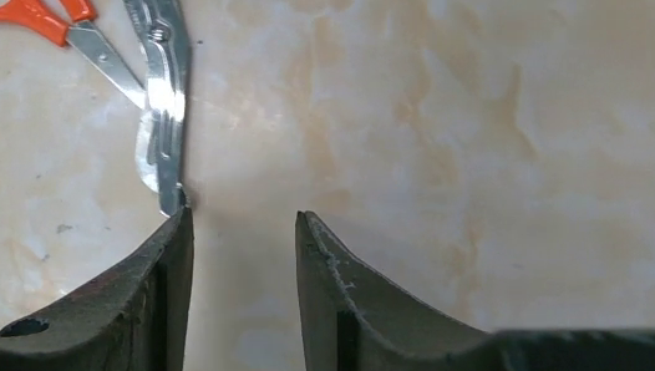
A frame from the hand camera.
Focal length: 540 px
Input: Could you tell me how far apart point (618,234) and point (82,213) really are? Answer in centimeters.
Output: Close to 16.0 cm.
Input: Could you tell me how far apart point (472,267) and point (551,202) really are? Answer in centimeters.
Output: Close to 2.9 cm.
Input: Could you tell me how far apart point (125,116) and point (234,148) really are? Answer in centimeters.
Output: Close to 3.6 cm.
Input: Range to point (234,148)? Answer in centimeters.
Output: Looks like 16.3 cm.
